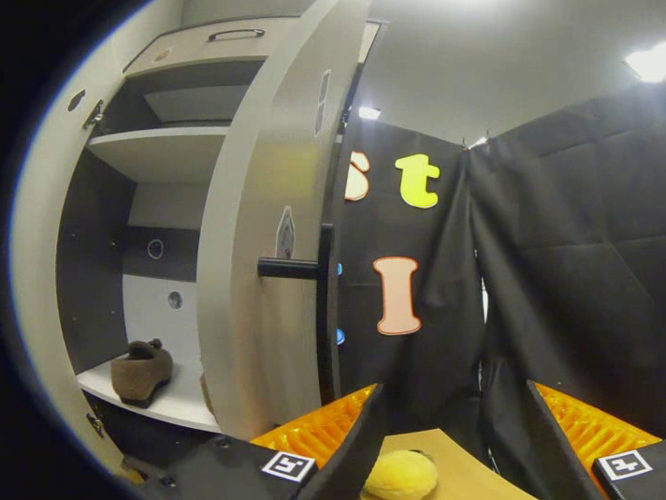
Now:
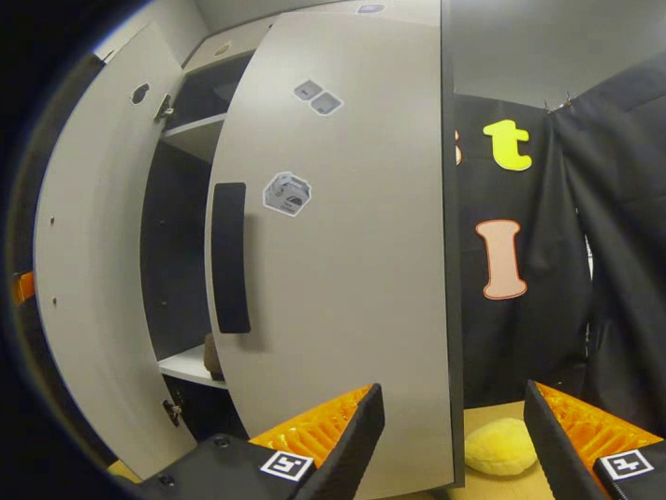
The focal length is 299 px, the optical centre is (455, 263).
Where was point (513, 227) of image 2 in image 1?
[411, 264]
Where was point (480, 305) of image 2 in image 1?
[372, 340]
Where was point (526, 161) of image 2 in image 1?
[432, 198]
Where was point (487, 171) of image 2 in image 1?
[392, 206]
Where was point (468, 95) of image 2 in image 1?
[388, 124]
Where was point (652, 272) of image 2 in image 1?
[543, 316]
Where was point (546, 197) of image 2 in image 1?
[448, 236]
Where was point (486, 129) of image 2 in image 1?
[398, 162]
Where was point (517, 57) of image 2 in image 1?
[447, 92]
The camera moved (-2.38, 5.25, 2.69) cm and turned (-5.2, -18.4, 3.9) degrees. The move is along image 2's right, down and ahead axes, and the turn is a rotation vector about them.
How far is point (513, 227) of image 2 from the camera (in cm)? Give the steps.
In image 1: (411, 264)
Lens distortion: small
Without the rotation = (411, 264) rotated by (5.2, 18.4, -3.9) degrees = (507, 236)
Disparity in y = 236 − 227 = 9 px, too small to triangulate
Depth by eye ≈ 108.8 cm
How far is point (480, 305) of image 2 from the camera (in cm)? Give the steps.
In image 1: (372, 340)
Lens distortion: too large to triangulate
Depth by eye ≈ 105.1 cm
